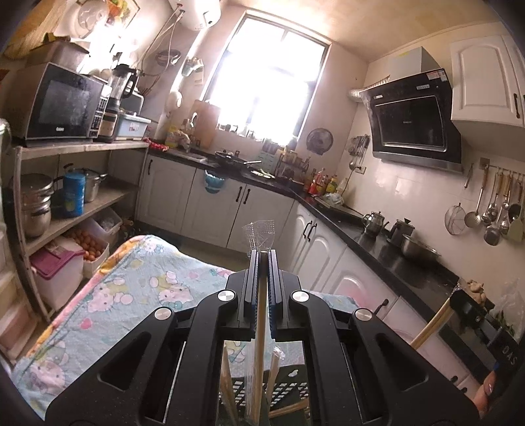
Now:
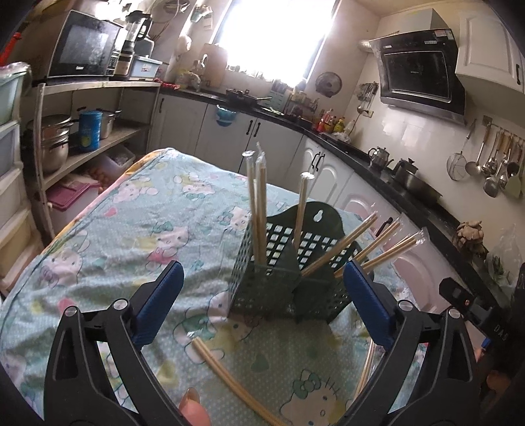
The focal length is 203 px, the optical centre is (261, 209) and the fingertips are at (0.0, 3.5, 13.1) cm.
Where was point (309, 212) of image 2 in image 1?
[284, 372]
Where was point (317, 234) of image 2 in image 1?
[293, 382]
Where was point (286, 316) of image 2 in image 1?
out of view
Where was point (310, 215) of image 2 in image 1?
[284, 374]
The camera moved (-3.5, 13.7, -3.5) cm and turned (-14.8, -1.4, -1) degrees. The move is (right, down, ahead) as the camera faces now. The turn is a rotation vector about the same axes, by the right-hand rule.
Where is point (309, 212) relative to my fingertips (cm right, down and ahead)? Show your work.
Same point in image 1: (284, 372)
Lens distortion: too large to triangulate
Depth by eye ~ 25.8 cm
Right of the camera ~ 6.2 cm
Down from the camera ~ 0.5 cm
From the fingertips = (right, down, depth) - fingertips = (6.2, 0.5, 25.8) - (0.0, 3.5, 13.1) = (6.2, -3.0, 12.7) cm
Would closing now pinch that exact spot? no
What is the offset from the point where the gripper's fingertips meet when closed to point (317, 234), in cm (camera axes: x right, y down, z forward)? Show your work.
Same point in image 1: (293, 382)
Lens distortion: too large to triangulate
Depth by eye ~ 27.7 cm
Right of the camera ~ 7.8 cm
Down from the camera ~ 3.6 cm
From the fingertips = (right, down, depth) - fingertips = (7.8, 3.6, 27.7) - (0.0, 3.5, 13.1) = (7.8, 0.1, 14.6) cm
Would closing now pinch that exact spot? no
